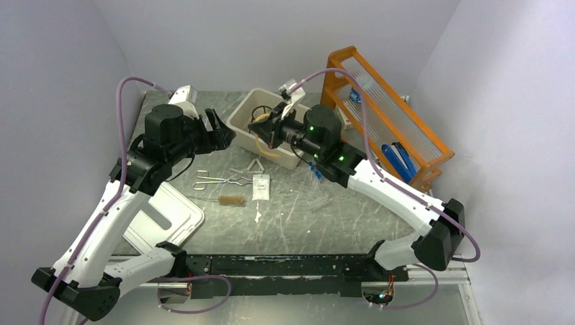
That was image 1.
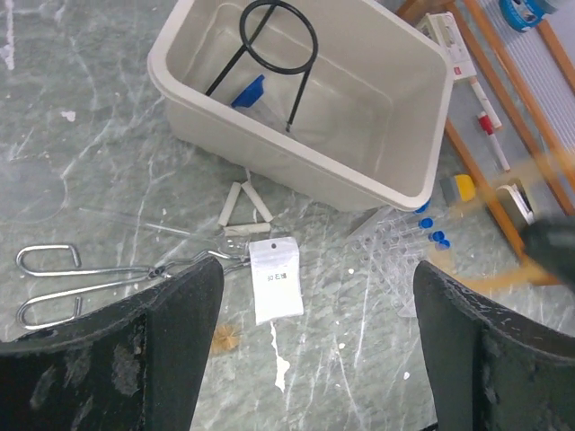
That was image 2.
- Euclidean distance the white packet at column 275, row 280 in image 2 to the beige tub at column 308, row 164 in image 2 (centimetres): 16
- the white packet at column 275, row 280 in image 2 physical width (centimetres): 5
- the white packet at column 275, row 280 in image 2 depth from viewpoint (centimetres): 45
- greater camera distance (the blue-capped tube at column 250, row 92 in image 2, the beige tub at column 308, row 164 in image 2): blue-capped tube
